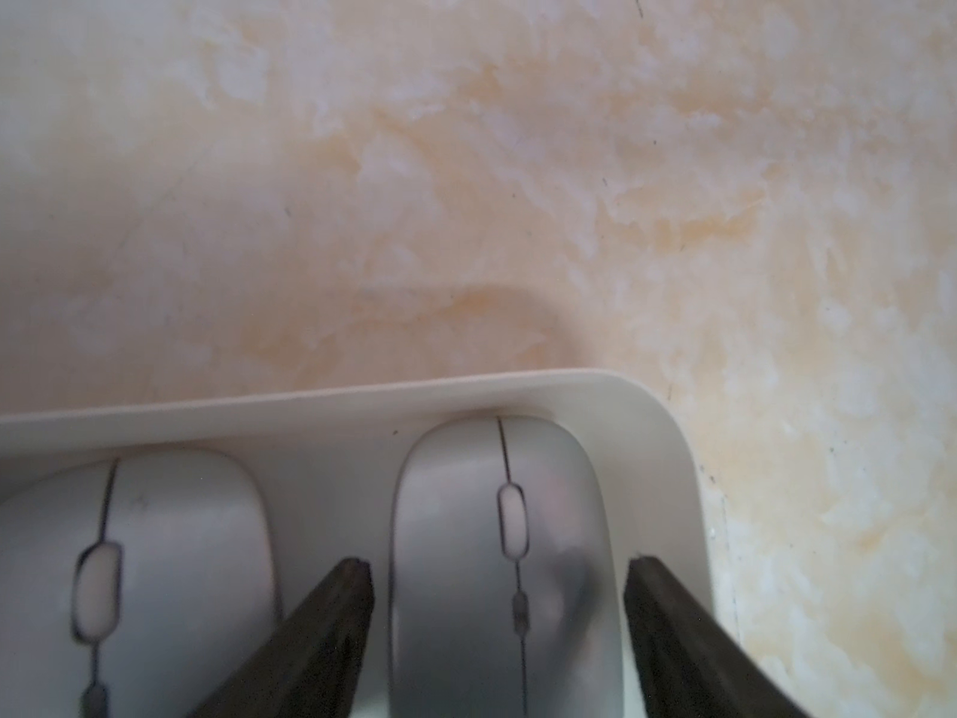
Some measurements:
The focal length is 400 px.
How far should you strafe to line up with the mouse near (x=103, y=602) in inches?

In the left-right direction, the mouse near (x=103, y=602) is displaced from the claw by 2.9 inches left.

